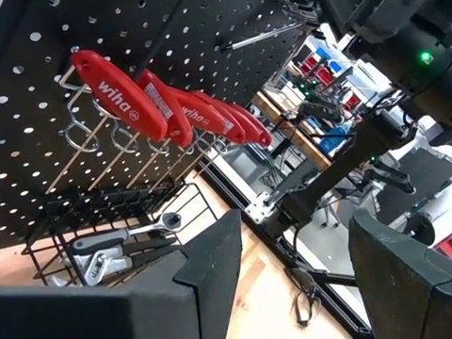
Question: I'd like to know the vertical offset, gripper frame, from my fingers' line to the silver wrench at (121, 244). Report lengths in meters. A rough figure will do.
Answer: Move 0.18 meters down.

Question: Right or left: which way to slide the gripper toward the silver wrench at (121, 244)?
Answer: Looks like left.

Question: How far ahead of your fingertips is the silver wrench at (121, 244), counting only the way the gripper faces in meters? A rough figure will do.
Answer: The silver wrench at (121, 244): 0.26 meters.

